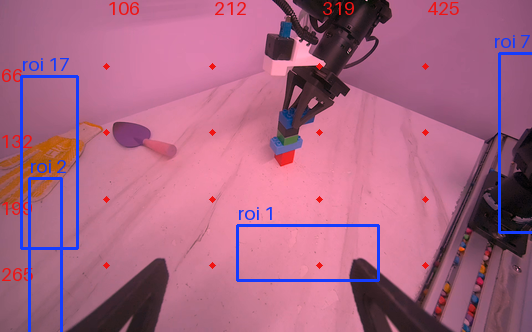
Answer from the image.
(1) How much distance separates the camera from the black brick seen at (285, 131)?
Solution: 36.1 centimetres
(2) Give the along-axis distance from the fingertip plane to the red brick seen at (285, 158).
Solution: 31.6 centimetres
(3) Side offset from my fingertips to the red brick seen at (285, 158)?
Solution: 5.2 centimetres to the right
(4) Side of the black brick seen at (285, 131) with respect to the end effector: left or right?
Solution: Right
